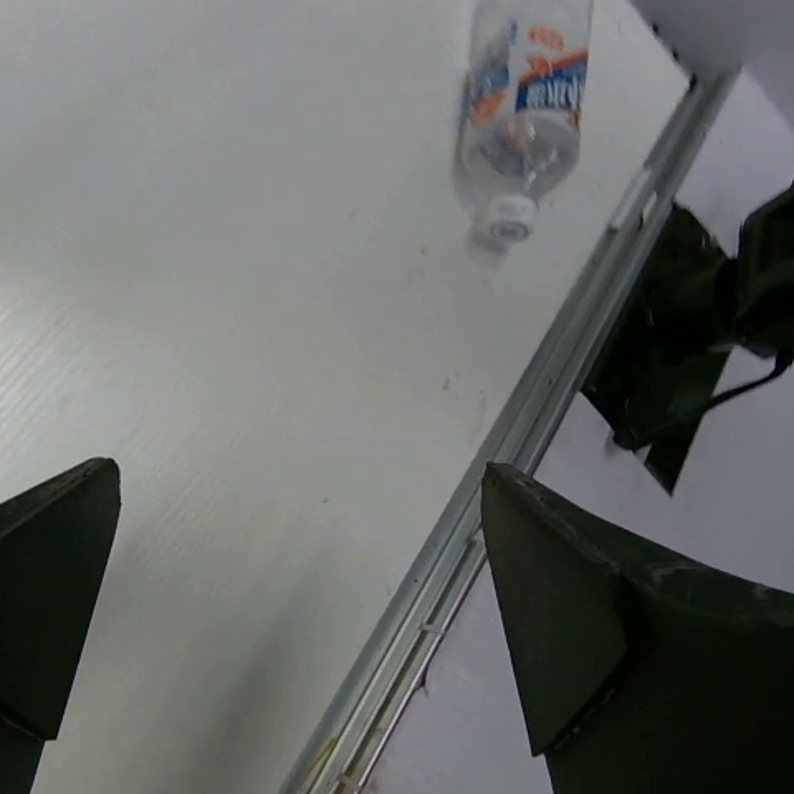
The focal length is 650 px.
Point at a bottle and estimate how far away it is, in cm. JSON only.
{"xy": [528, 57], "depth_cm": 38.5}
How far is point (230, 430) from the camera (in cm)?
34.4
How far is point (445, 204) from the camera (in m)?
0.426
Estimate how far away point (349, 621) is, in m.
0.360
